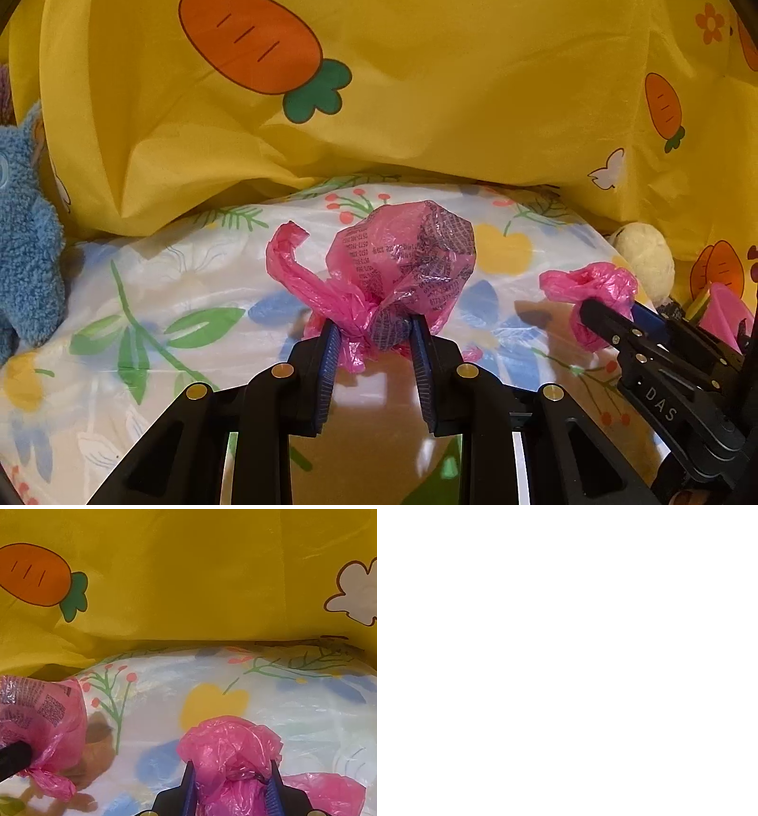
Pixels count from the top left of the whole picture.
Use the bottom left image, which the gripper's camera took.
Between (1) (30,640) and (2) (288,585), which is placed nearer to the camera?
(2) (288,585)

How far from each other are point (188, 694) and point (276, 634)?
0.099 meters

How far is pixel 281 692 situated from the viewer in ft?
0.663

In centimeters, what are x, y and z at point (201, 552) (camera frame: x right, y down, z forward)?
(0.7, -8.5, 18.3)

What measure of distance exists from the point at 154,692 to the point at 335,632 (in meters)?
0.182

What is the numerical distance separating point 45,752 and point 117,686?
0.111 m

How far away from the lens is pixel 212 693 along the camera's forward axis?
0.746ft

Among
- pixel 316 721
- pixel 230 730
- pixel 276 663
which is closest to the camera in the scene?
pixel 230 730

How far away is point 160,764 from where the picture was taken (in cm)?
18.3

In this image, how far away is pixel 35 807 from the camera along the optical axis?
6.31 inches

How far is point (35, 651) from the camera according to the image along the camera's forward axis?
29.7 centimetres

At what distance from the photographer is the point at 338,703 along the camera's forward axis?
17.8cm

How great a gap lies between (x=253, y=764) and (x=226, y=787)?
0.61 inches

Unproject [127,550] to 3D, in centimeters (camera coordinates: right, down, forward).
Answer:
(-5.6, -10.0, 20.6)

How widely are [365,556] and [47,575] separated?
0.327 m

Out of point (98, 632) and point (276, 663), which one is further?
point (98, 632)

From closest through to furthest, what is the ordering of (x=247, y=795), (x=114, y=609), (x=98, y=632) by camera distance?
(x=247, y=795) → (x=114, y=609) → (x=98, y=632)

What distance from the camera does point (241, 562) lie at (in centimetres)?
17.7

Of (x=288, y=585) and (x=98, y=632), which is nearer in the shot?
(x=288, y=585)

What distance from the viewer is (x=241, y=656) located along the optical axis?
0.826ft

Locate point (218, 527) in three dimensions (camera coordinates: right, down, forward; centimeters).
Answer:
(1.7, -9.7, 16.3)

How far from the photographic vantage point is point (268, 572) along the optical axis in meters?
0.174

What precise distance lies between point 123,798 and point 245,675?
0.148 meters
